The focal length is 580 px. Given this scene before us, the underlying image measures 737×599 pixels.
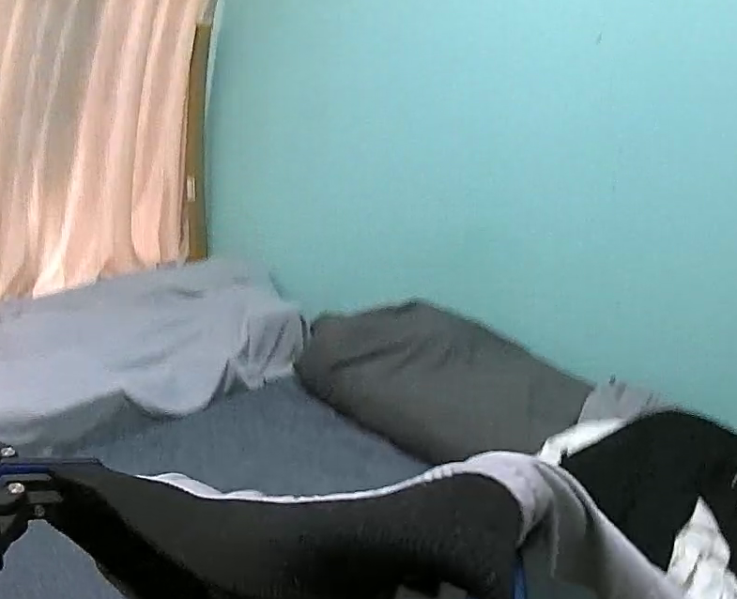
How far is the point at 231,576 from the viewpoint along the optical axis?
0.383 ft

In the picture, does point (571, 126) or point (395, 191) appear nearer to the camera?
point (571, 126)

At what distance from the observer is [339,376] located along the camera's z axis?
1280 mm

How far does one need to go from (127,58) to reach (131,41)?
0.196 feet

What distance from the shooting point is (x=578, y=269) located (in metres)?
1.225

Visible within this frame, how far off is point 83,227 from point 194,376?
2.736 feet

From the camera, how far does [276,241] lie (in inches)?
72.81

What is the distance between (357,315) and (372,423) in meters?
0.263

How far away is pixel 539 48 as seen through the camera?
1242 mm

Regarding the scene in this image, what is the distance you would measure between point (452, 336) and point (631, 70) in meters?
0.720

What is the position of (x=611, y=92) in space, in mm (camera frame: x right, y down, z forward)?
(506, -475, 1143)

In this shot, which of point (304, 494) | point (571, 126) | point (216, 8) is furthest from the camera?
point (216, 8)

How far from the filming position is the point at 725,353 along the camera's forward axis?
1021mm

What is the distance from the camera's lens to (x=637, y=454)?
84.2cm

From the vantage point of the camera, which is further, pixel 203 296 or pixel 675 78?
pixel 203 296

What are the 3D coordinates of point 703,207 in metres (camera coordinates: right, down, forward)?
(0.668, -0.211, 1.036)

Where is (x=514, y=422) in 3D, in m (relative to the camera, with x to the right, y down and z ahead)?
(0.269, 0.227, 1.037)

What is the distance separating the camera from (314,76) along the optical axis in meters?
1.697

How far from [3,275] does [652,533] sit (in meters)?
1.809

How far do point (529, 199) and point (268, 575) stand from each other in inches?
50.14

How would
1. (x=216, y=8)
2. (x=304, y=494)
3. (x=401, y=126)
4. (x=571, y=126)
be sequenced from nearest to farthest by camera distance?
(x=304, y=494)
(x=571, y=126)
(x=401, y=126)
(x=216, y=8)

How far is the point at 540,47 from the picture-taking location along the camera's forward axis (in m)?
1.240
